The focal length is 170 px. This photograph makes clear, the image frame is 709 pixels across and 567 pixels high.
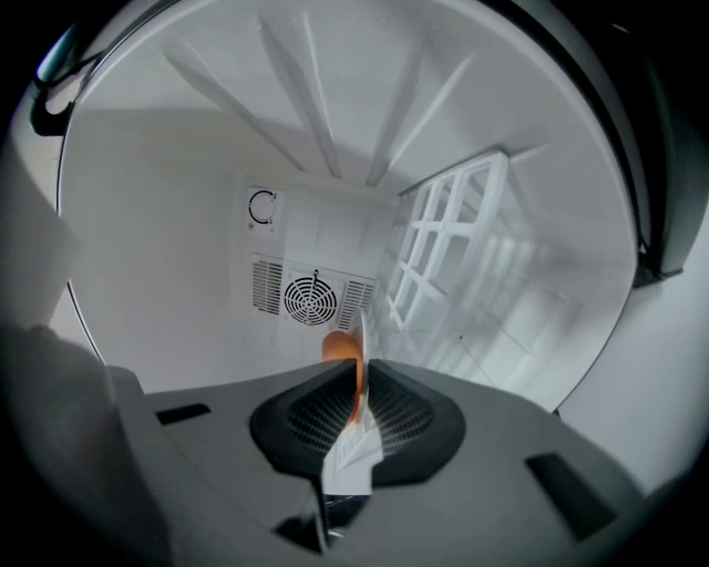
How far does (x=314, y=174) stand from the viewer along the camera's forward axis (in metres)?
0.176

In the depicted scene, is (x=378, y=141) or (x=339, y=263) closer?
(x=378, y=141)

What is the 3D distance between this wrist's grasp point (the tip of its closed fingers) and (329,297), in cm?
14.7

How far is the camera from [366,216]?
8.22 inches

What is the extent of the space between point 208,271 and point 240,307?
3.65 inches

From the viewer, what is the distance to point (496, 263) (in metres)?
0.199

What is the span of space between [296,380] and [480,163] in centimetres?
13.5

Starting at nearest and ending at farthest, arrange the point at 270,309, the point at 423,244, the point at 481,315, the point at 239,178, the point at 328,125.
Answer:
the point at 328,125 < the point at 423,244 < the point at 239,178 < the point at 481,315 < the point at 270,309

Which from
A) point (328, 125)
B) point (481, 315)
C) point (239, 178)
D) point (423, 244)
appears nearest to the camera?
point (328, 125)

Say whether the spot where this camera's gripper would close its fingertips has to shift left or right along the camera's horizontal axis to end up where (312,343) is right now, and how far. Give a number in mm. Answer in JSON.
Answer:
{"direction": "left", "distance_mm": 71}

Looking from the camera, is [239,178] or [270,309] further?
[270,309]

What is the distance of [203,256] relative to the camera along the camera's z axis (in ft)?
0.534

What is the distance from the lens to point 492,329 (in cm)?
18.9

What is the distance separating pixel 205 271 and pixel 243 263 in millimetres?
59

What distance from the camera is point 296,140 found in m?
0.087

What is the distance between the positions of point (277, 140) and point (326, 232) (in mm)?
132

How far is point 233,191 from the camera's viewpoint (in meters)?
0.179

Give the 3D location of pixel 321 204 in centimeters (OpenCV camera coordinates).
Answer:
(-4.5, -9.8, 20.2)

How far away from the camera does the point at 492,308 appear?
0.645ft

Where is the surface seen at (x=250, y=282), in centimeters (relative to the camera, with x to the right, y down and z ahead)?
(-16.7, 0.5, 23.8)

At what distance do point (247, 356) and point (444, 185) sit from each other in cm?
39.8

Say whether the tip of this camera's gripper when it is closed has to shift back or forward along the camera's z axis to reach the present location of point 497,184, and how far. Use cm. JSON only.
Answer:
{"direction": "back", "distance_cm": 5.6}

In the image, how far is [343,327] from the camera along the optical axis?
0.270m

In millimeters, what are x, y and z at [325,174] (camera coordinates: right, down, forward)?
(-36, -118, 167)

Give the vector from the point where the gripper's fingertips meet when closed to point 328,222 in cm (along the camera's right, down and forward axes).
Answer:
(-3.1, -12.9, 10.4)

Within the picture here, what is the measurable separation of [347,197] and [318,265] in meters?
0.099
